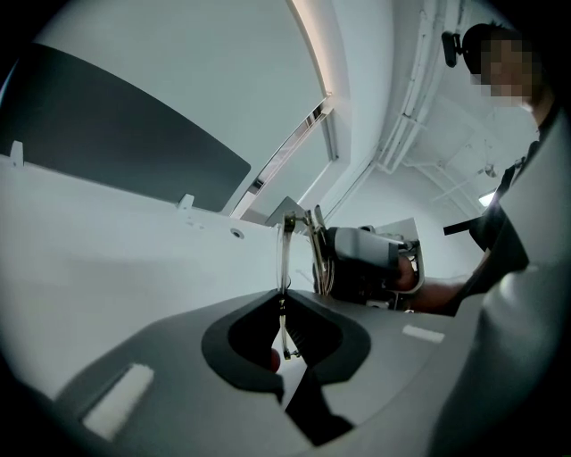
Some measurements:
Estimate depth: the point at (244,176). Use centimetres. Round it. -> 51 centimetres
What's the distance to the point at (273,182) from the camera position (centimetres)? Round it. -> 113 centimetres
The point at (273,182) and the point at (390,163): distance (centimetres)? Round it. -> 294 centimetres
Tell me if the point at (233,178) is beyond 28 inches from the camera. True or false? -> false
